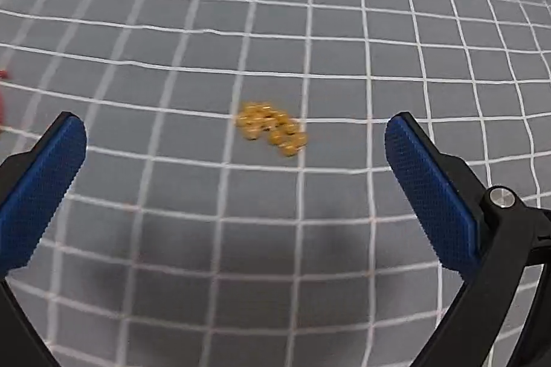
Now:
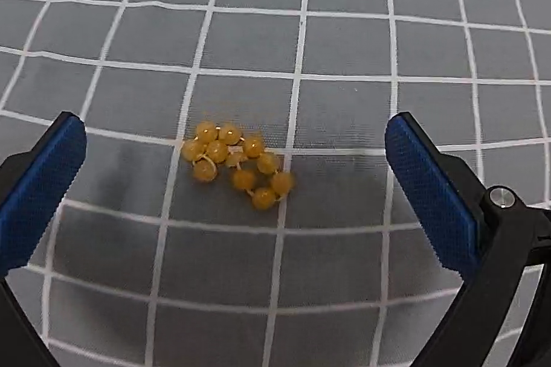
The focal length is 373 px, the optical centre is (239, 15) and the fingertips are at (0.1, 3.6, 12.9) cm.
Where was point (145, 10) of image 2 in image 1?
[201, 35]
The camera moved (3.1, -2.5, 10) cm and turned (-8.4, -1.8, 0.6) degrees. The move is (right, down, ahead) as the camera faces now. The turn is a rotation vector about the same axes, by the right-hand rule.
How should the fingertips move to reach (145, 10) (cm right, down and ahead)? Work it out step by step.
Same point in image 1: (201, 35)
Lens distortion: small
With the camera's turn undone = (201, 35) rotated by (8.4, 1.8, -0.6) degrees = (213, -19)
Shift in x = 213 - 145 = 68 px
Pixels from centre = 213 - 239 = -26 px
Depth = (focal length * move right - pixels from centre * move ahead) / shift = (373 * 3.1 - (-26) * 10) / 68 = (1156.3 - (-260)) / 68 = 1416.3 / 68 = 20.8 cm
Right of the camera = (x - centre x) * depth / focal length = (145 - 239) * 20.8 / 373 = -5.2 cm
Down from the camera = (y - centre y) * depth / focal length = (10 - 15) * 20.8 / 373 = -0.3 cm
From the fingertips = (right, down, depth) - fingertips = (-5.2, -0.3, 20.8) - (0.1, 3.6, 12.9) = (-5.3, -3.9, 7.9) cm
Between the fingers? no
